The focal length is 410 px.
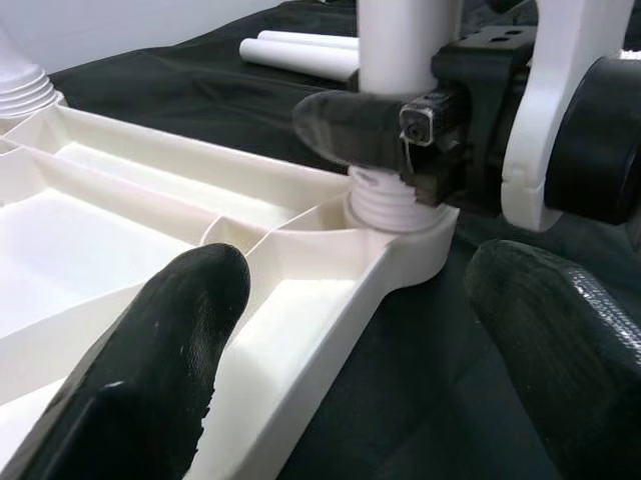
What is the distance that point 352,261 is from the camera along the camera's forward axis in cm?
19.2

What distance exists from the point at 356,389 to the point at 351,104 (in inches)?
4.41

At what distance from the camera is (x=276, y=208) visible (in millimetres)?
245

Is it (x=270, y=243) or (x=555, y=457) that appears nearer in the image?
(x=555, y=457)

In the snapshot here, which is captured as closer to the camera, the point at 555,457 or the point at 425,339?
the point at 555,457

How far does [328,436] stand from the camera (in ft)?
0.50

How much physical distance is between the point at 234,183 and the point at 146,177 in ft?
0.25

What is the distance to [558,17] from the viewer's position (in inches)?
4.00

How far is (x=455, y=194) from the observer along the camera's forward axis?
13.6 centimetres

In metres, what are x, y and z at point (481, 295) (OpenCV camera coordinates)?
(0.036, 0.013, 0.093)

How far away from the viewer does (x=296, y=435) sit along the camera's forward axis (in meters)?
0.15

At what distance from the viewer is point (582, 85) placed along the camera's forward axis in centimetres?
10.8

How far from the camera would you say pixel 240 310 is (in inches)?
3.79

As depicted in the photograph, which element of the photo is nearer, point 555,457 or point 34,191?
point 555,457

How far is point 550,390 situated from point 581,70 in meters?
0.09

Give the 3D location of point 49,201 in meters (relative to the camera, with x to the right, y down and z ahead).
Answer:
(-0.190, -0.025, 0.278)

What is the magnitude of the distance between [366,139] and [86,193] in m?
0.21

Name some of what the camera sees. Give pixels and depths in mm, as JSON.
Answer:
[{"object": "socket", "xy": [401, 215], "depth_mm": 174}]
